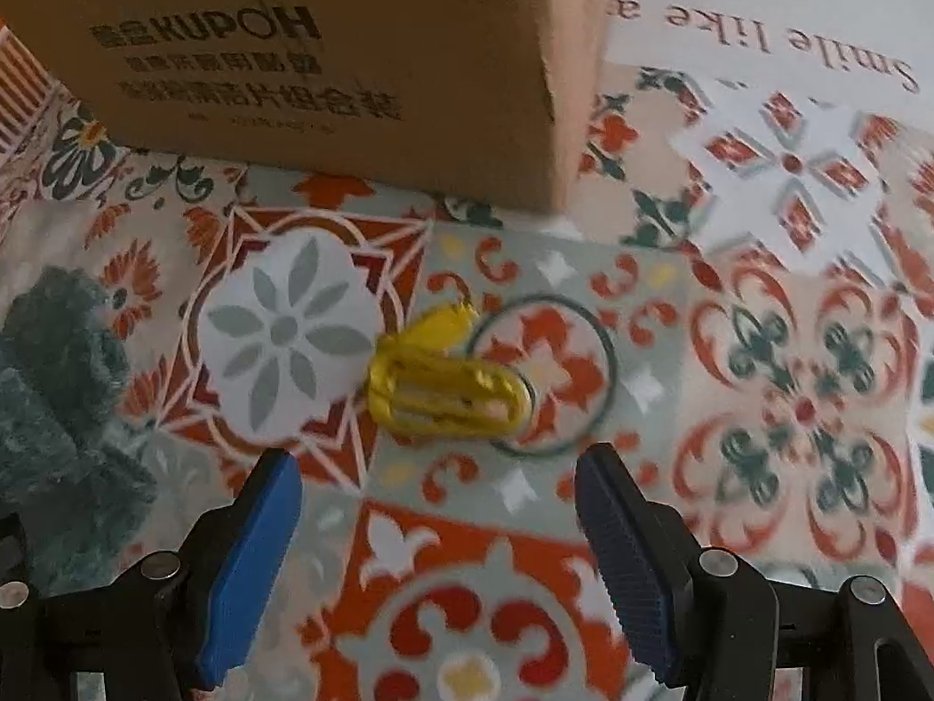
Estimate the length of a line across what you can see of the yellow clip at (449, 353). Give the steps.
Real size ≈ 3.8 cm
Opposite edges: (449, 305), (449, 437)
Size in pixels = 437 − 305 = 132 px
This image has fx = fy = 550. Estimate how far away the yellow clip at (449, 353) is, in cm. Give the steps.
Depth = focal length × real size ÷ size in pixels = 550 × 3.8 ÷ 132 = 15.8 cm
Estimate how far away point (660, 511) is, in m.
0.09
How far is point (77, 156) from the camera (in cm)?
27.3
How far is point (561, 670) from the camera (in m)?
0.14
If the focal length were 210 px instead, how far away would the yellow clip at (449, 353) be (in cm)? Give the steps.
Depth = focal length × real size ÷ size in pixels = 210 × 3.8 ÷ 132 = 6.0 cm
